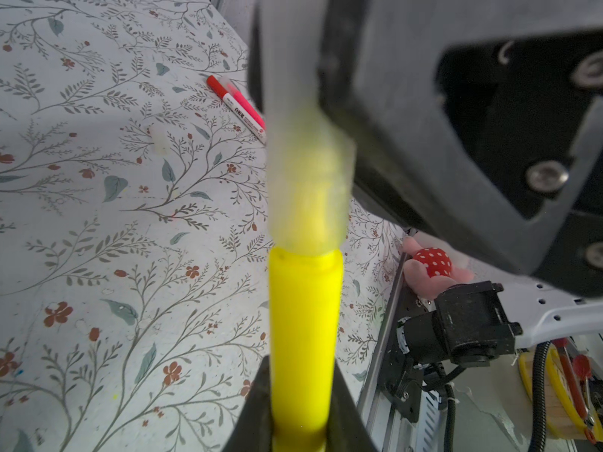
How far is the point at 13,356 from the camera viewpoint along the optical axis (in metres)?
0.171

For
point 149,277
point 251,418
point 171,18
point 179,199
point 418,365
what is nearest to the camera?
point 251,418

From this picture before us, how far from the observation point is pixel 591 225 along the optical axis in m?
0.063

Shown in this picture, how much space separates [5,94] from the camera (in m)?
0.244

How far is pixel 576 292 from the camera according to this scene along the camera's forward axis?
0.221ft

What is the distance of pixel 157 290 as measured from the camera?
24.2 cm

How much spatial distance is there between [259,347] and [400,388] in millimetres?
208

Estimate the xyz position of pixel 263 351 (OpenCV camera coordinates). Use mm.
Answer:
(-41, 126, 273)

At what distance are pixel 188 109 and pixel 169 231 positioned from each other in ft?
0.660

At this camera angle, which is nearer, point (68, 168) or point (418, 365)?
point (68, 168)

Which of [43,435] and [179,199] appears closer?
[43,435]

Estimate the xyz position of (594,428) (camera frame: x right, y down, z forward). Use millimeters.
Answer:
(580, 372, 506)

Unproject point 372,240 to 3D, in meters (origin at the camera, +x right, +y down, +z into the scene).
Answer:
(0.141, 0.028, 0.505)

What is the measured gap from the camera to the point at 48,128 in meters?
0.252

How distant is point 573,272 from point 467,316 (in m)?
0.299

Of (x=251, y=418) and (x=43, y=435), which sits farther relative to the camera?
(x=43, y=435)

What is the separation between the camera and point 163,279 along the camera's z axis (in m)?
0.249

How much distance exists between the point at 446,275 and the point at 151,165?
0.501 m

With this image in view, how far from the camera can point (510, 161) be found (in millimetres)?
63

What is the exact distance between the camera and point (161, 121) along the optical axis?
33.9cm

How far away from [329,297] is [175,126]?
37.4 centimetres

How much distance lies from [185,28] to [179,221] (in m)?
0.405

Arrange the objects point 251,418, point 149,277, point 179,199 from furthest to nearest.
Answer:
point 179,199, point 149,277, point 251,418
